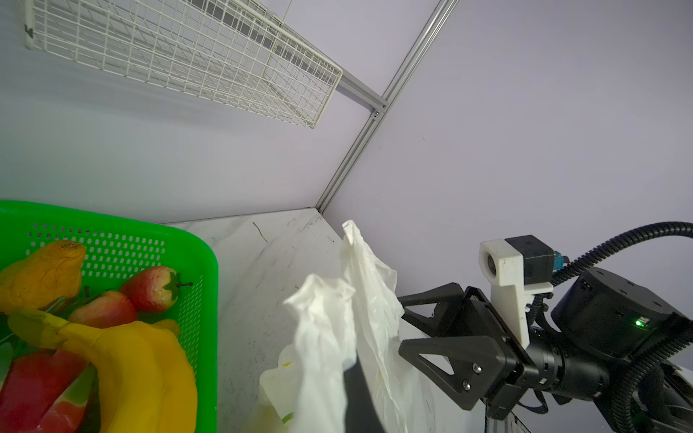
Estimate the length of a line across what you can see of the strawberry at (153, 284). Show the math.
Actual size ≈ 6.0 cm
Edge pixels: (141, 271), (172, 305)
Apparent size = sqrt((172 - 141)^2 + (305 - 271)^2) = 46 px
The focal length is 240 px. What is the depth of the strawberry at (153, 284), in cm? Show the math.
Depth = focal length * actual size / apparent size = 240 * 6.0 / 46 = 31.3 cm
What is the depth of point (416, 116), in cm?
71.2
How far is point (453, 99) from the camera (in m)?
0.66
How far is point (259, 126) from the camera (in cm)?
50.9
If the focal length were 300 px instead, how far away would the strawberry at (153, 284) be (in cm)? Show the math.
Depth = focal length * actual size / apparent size = 300 * 6.0 / 46 = 39.1 cm
